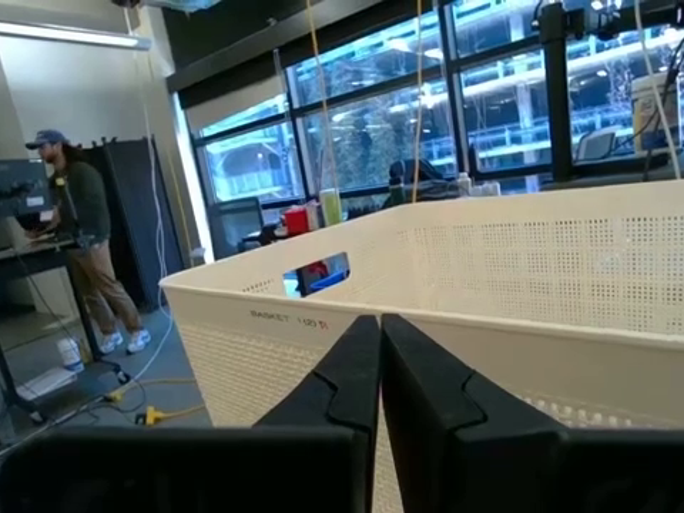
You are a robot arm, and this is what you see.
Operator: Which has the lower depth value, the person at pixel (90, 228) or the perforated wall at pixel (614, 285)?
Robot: The closer one is the perforated wall.
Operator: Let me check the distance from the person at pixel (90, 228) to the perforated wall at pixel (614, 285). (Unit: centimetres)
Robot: 347.7 cm
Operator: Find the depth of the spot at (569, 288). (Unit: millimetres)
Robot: It's 410 mm away.
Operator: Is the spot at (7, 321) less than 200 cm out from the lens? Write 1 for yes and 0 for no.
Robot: 0
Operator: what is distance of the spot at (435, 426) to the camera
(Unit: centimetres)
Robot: Its depth is about 6.6 cm.
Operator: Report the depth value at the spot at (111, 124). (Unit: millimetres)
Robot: About 4447 mm.
